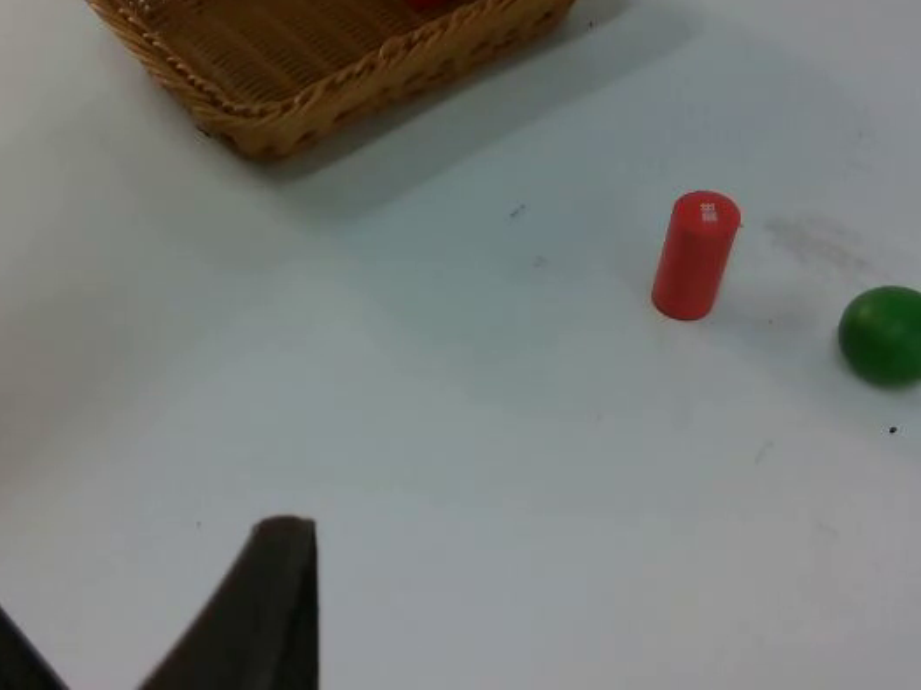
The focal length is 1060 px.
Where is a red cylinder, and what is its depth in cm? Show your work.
Pixel: (706, 218)
Endpoints: (665, 247), (726, 263)
Size in the image = sqrt((726 - 665)^2 + (263 - 247)^2) = 63 px
Real size: about 2.7 cm
Distance from the camera = focal length * real size / size in the image = 1060 * 2.7 / 63 = 45.4 cm
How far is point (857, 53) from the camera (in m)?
0.652
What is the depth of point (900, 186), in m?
0.574
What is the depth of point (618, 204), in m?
0.569
